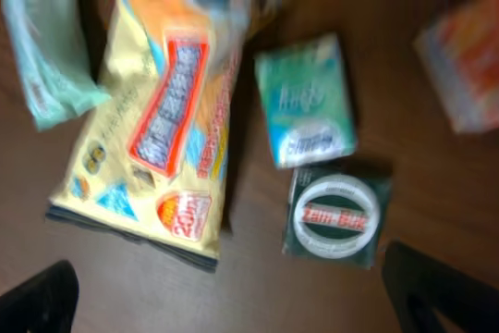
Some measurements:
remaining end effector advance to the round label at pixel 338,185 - 11cm.
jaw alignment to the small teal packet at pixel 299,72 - 5cm to the right, 5cm up.
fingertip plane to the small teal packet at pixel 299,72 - 13cm.
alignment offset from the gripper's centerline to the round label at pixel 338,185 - 8cm to the right, 3cm down.
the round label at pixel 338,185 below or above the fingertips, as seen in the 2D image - Above.
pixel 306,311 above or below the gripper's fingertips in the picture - Below.
